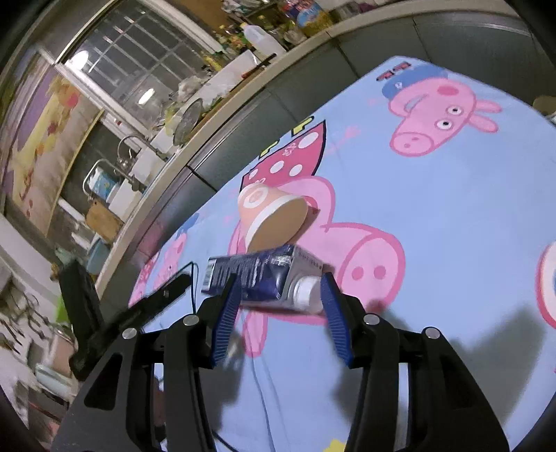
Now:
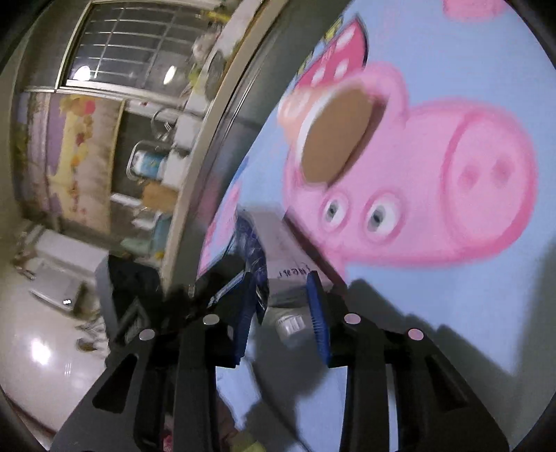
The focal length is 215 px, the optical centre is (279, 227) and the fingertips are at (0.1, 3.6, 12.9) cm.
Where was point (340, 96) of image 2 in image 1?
[291, 204]
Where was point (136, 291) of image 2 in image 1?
[94, 300]
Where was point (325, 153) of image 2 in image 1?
[268, 238]
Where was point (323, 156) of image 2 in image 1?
[266, 239]
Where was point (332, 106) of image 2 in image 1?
[284, 209]
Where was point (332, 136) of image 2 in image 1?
[276, 228]
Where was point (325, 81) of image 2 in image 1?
[281, 174]
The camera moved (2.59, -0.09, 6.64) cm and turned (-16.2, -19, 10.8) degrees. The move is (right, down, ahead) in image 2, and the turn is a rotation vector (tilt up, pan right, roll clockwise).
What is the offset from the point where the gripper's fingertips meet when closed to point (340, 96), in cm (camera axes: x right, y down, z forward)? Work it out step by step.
In image 1: (291, 204)
Lens distortion: too large to triangulate
Depth: about 11.6 cm
Right of the camera: about 3.9 cm
Down from the camera: about -8.4 cm
From the fingertips = (right, down, depth) - fingertips = (3.9, -8.4, 11.6) - (0.1, 3.6, 12.9) = (3.8, -12.0, -1.3) cm
Between the fingers? no
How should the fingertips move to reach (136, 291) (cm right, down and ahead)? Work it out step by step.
In image 1: (94, 300)
Lens distortion: too large to triangulate
Depth: about 17.3 cm
Right of the camera: about -14.4 cm
Down from the camera: about 6.4 cm
From the fingertips = (right, down, depth) - fingertips = (-14.4, 6.4, 17.3) - (0.1, 3.6, 12.9) = (-14.5, 2.8, 4.4) cm
Between the fingers? no
